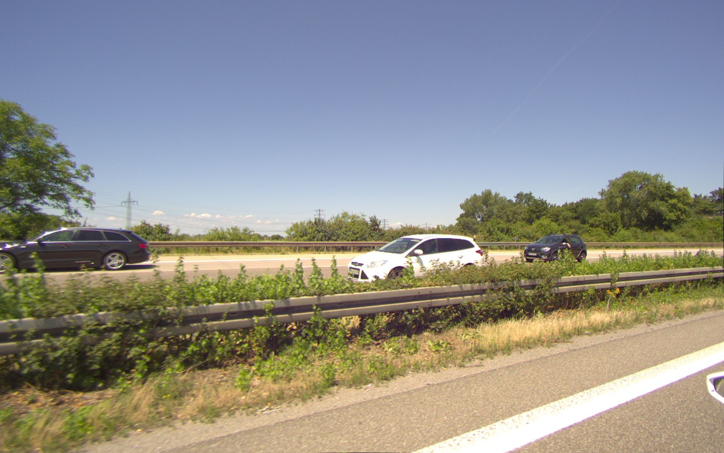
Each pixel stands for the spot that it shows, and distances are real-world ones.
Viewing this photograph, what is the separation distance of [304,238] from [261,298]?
1992 centimetres

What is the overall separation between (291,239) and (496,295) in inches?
731

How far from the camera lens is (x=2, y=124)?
18.1m

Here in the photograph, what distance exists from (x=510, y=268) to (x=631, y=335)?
1907 millimetres

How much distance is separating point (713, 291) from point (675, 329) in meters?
5.35

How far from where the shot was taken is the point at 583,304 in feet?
24.8

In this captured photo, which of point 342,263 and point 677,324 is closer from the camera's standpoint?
point 677,324

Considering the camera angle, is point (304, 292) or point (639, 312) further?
point (639, 312)

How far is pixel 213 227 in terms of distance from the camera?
24.3 metres

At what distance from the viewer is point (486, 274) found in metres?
6.18

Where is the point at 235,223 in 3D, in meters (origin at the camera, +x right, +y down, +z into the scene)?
(-8.74, -0.40, 25.12)

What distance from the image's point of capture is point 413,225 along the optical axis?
3283 cm

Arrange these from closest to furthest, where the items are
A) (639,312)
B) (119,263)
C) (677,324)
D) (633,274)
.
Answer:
(677,324) → (639,312) → (633,274) → (119,263)

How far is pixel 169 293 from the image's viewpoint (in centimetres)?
392

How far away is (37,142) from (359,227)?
772 inches

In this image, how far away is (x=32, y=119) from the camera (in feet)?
66.3

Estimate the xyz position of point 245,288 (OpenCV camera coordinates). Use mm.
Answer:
(-1335, 634, 4158)

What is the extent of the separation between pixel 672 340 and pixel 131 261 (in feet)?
49.2

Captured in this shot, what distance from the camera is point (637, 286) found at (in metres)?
9.00

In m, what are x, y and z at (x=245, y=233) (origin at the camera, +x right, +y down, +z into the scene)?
(-8.03, 0.28, 24.97)

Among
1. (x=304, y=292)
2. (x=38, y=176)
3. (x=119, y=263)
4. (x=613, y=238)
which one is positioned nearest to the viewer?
(x=304, y=292)

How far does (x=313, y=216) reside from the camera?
2782cm

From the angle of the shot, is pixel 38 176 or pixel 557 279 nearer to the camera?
pixel 557 279
